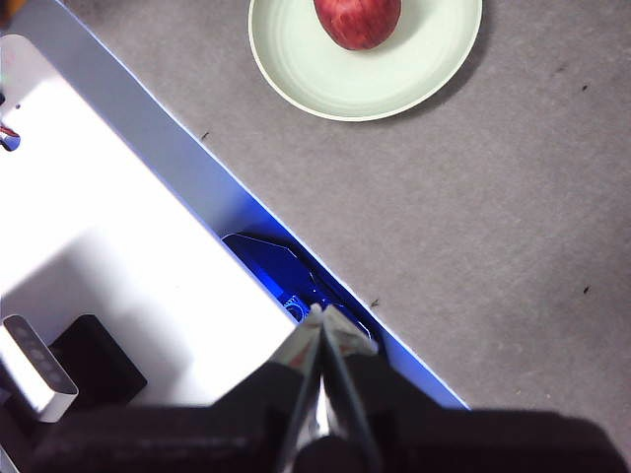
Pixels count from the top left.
[INFO] the spot at pixel x=318, y=57 vs the spot at pixel x=555, y=407 nearer: the spot at pixel x=555, y=407
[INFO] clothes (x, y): not found
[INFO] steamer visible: no
[INFO] the apple depth: 35cm
